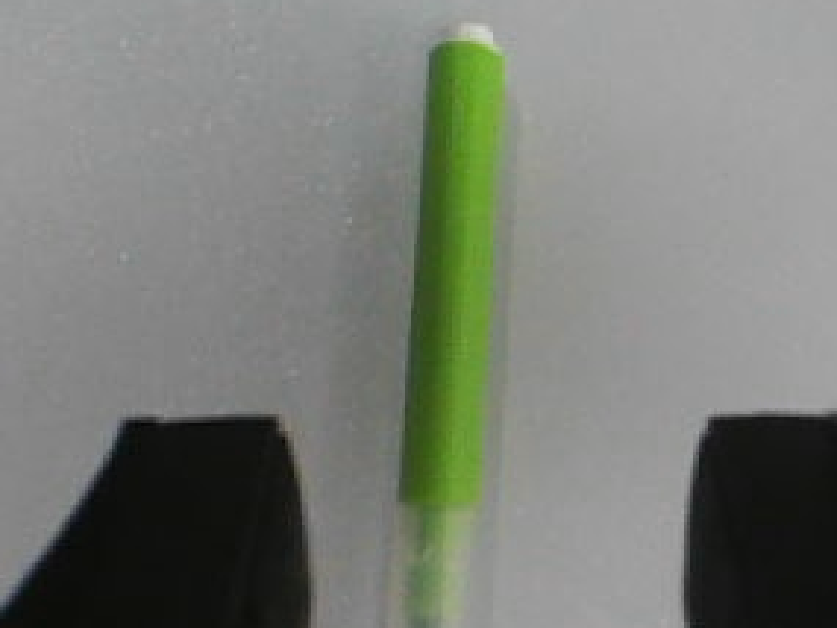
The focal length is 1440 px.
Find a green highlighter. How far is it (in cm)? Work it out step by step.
Pixel: (453, 289)
Opposite edges: (411, 361), (490, 367)
Apparent size = √((490 − 411)² + (367 − 361)²) = 79 px
Actual size ≈ 1.6 cm
Depth = focal length × actual size / apparent size = 1440 × 1.6 / 79 = 29.2 cm
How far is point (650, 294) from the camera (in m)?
0.30
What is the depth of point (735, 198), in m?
0.30
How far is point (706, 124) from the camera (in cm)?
31.0
